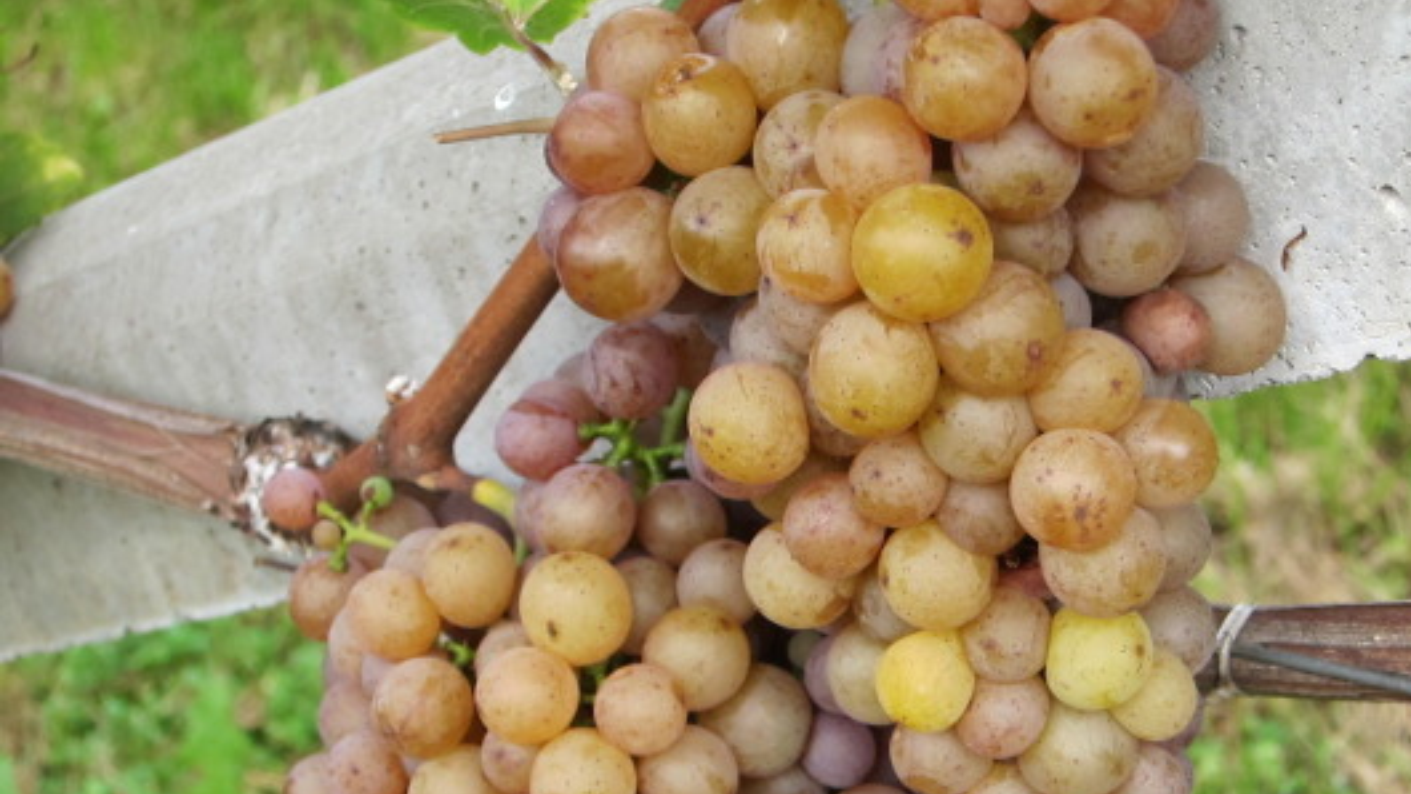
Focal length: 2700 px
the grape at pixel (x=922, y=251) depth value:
269 mm
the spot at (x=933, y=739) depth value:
300 mm
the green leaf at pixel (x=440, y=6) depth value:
327 mm
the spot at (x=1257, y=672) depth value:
338 mm
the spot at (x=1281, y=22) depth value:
301 mm
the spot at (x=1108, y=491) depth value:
278 mm
